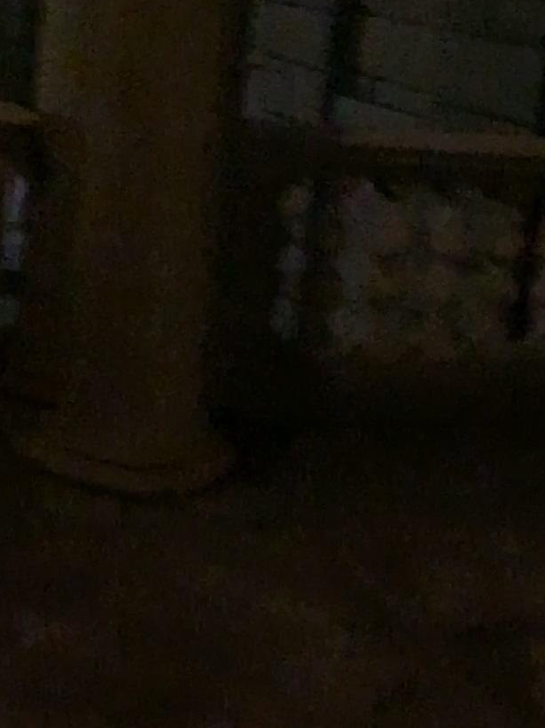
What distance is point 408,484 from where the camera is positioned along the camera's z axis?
172 inches

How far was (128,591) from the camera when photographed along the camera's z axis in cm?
348

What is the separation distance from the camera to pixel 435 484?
4.38 m

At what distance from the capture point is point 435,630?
3.46m

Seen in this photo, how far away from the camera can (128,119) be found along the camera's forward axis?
3608 mm

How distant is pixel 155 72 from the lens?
3.55 m

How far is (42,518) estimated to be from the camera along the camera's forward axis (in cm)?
385

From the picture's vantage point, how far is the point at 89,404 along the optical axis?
3.87 m

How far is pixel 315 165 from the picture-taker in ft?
14.9
